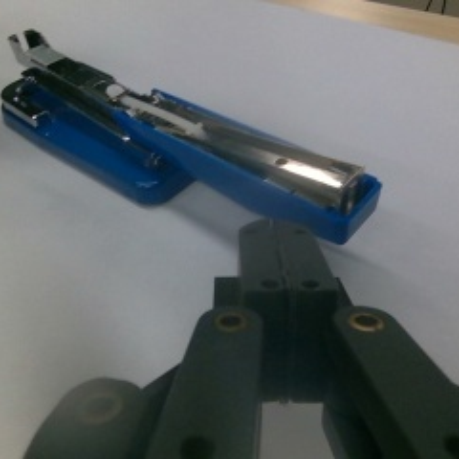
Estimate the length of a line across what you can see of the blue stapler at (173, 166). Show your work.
Real span ≈ 4.5 cm
Endpoints: (158, 204), (198, 107)
Span in the image = √((198 − 158)² + (204 − 107)²) = 105 px
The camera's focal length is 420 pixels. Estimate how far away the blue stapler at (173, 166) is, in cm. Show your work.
Depth = focal length × real span / span in the image = 420 × 4.5 / 105 = 18.0 cm
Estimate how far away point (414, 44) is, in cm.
27.2
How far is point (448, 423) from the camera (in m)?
0.047
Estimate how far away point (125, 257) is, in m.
0.164
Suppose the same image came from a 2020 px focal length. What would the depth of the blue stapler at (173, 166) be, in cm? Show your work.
Depth = focal length × real span / span in the image = 2020 × 4.5 / 105 = 86.6 cm
